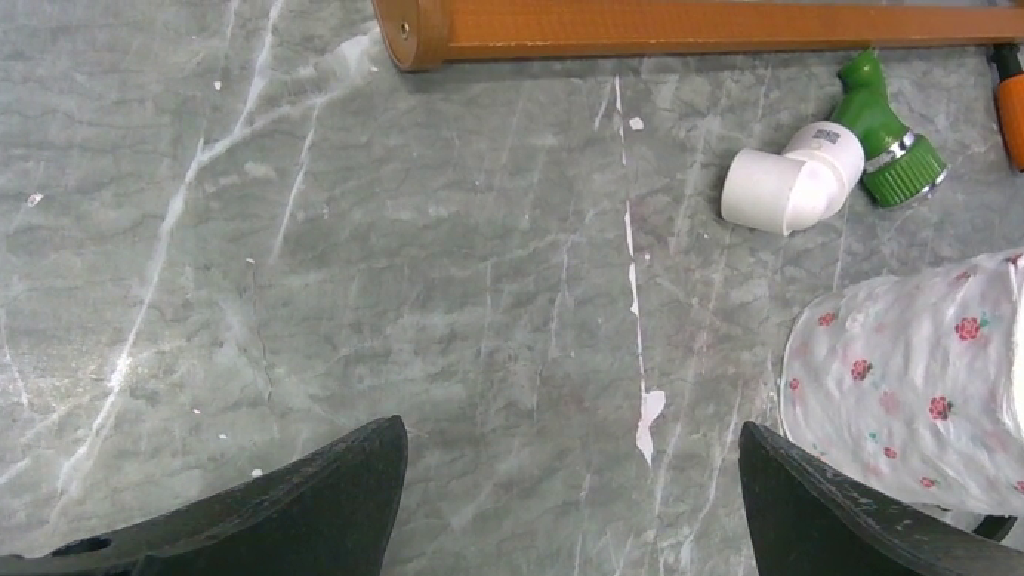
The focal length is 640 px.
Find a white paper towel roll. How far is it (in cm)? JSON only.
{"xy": [969, 378], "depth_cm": 23.3}
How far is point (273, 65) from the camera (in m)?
0.215
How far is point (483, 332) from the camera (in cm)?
24.4
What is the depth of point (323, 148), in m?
0.221
